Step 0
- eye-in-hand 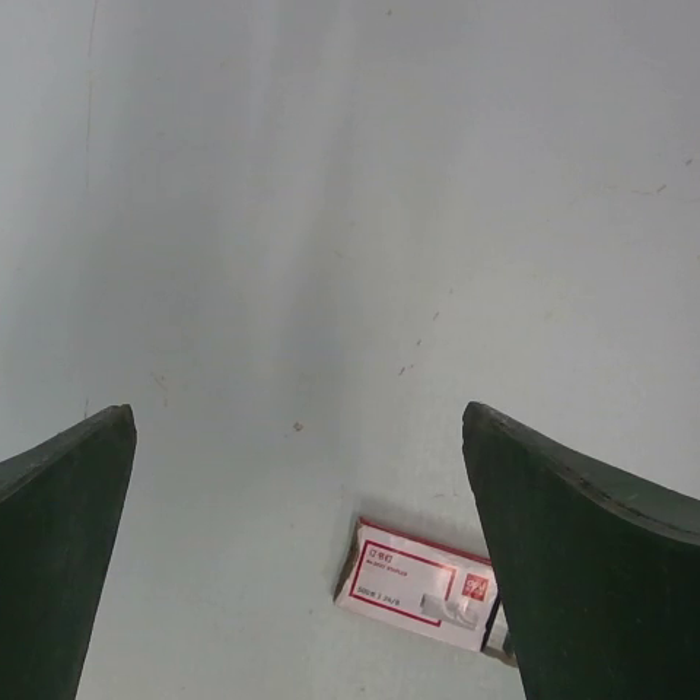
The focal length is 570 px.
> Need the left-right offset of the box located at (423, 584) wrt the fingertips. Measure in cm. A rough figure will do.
right 6
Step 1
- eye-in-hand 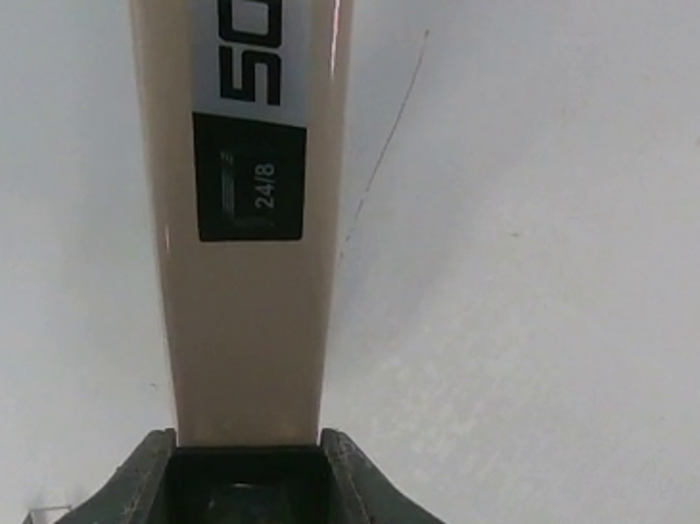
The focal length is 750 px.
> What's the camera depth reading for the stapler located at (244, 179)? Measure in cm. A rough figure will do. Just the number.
9
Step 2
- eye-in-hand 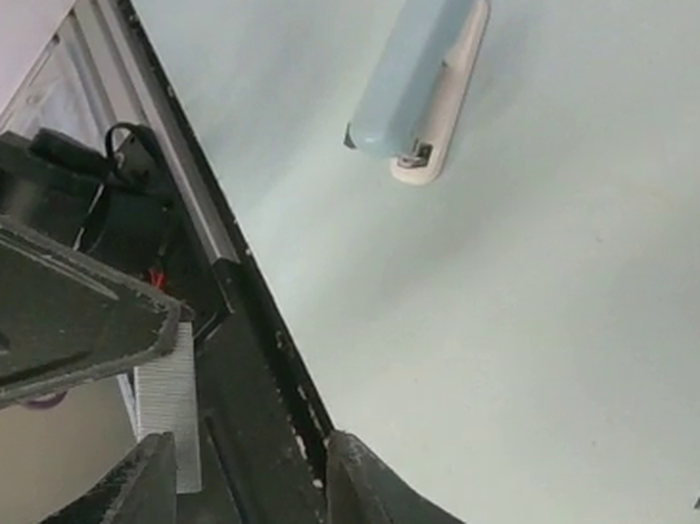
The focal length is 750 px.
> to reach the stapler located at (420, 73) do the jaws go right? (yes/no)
Yes.
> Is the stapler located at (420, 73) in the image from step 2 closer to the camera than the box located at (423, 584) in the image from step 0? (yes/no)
No.
